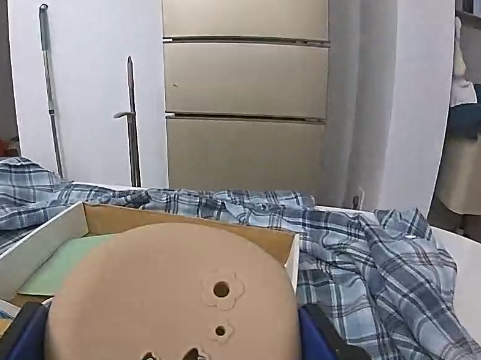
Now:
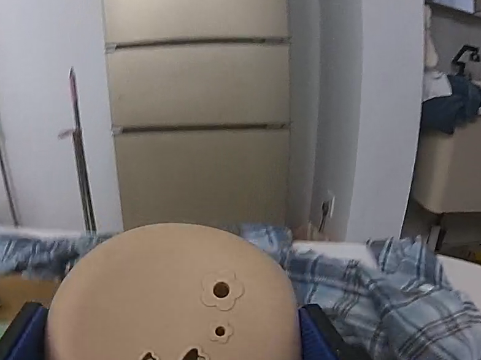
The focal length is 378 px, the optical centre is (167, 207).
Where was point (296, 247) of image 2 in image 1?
[316, 208]
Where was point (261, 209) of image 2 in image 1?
hidden
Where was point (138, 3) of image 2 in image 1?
[195, 1]
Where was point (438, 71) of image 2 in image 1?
[465, 80]
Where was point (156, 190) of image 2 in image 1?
[201, 170]
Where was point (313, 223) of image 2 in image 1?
hidden
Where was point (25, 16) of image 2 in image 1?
[85, 4]
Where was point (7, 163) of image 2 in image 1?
[60, 140]
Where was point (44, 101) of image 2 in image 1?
[100, 85]
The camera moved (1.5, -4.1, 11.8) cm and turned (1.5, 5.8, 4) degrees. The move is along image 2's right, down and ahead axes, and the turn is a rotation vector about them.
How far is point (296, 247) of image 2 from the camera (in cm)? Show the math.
In image 1: (316, 208)
Lens distortion: too large to triangulate
Estimated depth ≈ 38.6 cm
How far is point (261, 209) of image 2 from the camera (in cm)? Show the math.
In image 1: hidden, so can't triangulate
Estimated depth ≈ 114.6 cm
